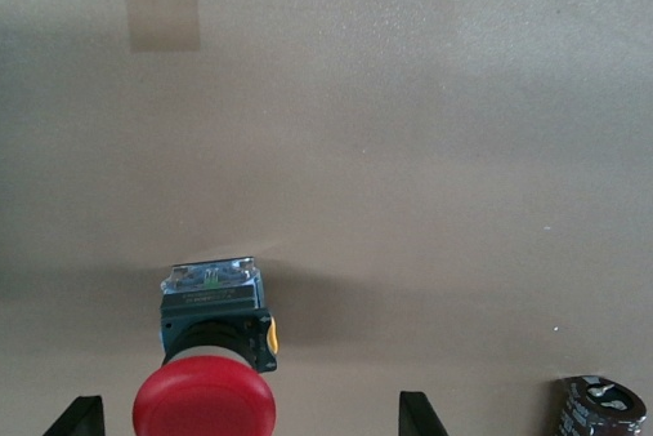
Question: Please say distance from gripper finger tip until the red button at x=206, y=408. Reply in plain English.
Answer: Distance from the claw tips to the red button at x=206, y=408 is estimated at 4.0 centimeters.

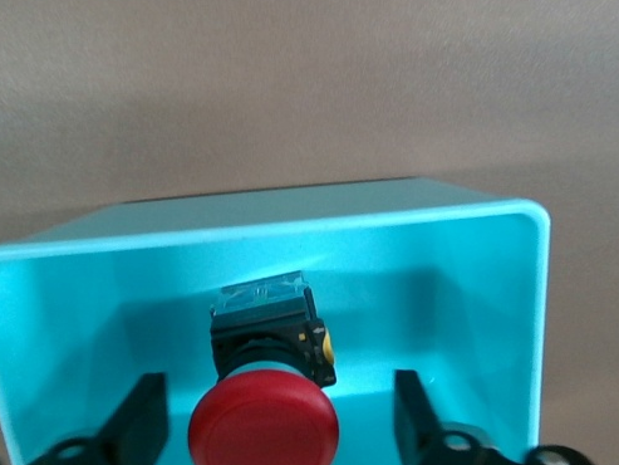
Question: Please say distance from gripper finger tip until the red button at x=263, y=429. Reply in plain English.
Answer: Distance from the claw tips to the red button at x=263, y=429 is estimated at 4.9 centimeters.

